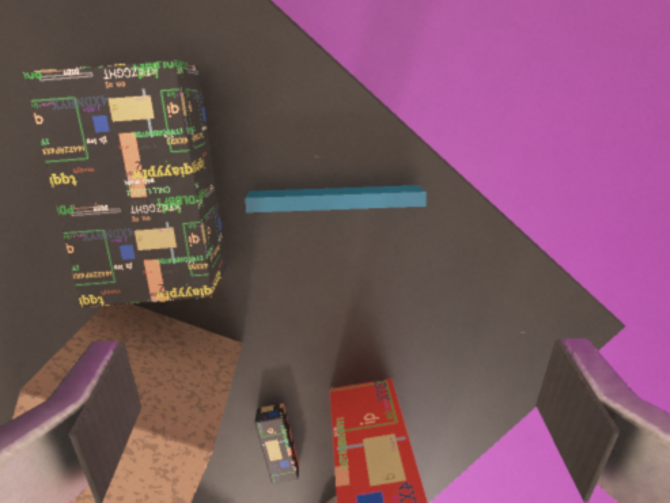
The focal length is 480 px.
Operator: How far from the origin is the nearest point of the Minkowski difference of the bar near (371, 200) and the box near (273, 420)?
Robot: Around 16.1cm.
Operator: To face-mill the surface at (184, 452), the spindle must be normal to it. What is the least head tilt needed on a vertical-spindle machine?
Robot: Around 1 deg.
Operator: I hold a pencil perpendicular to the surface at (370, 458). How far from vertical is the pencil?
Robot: Around 90 deg.
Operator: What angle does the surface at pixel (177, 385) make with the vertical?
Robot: Around 0 deg.
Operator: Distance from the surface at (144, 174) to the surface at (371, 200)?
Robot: Around 13.8cm.
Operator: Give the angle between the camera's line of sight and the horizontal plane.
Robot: Around 72 deg.
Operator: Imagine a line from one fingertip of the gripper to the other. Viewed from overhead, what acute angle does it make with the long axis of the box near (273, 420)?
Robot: Around 79 deg.
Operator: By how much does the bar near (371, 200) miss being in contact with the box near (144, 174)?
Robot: Around 2.2cm.
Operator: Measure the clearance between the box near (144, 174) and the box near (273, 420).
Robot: Around 12.0cm.
